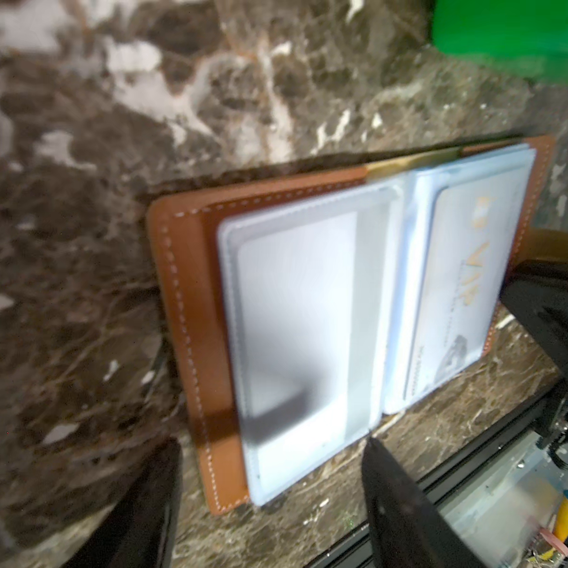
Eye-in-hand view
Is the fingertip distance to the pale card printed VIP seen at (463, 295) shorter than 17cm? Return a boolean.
True
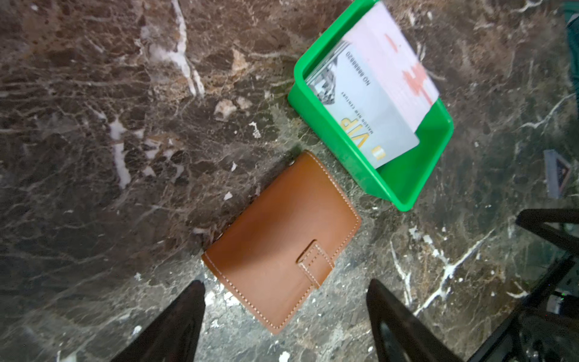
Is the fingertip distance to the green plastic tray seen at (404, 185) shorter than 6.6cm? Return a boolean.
False
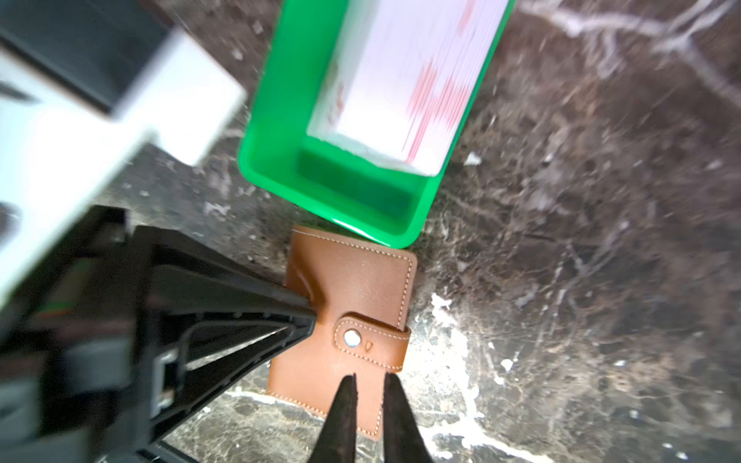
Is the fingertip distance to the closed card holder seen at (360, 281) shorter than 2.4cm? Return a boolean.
False
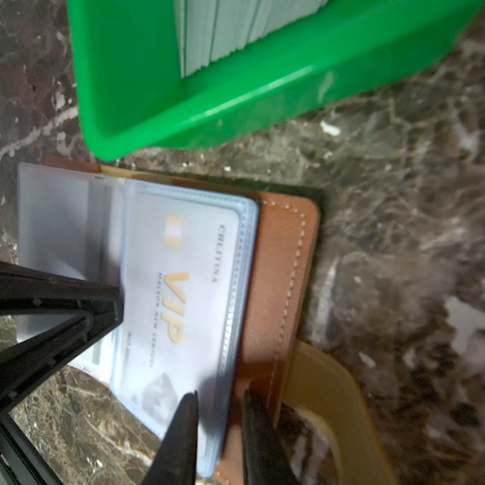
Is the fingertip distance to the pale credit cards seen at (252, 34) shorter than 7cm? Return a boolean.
False
